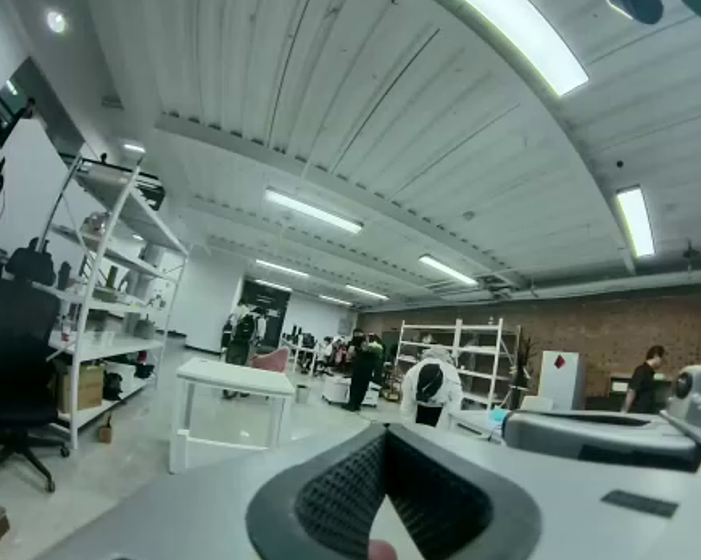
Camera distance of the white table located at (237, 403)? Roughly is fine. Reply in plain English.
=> Depth: 3.2m.
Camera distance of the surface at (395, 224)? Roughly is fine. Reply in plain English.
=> Depth: 3.0m.
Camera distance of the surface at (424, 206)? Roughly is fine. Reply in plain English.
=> Depth: 2.9m.
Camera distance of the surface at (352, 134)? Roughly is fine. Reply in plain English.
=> Depth: 2.1m.
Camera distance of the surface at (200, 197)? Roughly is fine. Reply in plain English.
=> Depth: 3.9m.
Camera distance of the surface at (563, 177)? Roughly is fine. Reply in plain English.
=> Depth: 1.7m.
